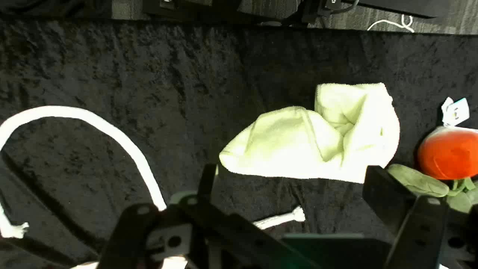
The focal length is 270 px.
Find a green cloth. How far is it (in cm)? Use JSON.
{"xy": [308, 147], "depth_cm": 33.7}
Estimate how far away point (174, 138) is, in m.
0.382
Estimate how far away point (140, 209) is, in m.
0.106
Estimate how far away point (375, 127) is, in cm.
34.9
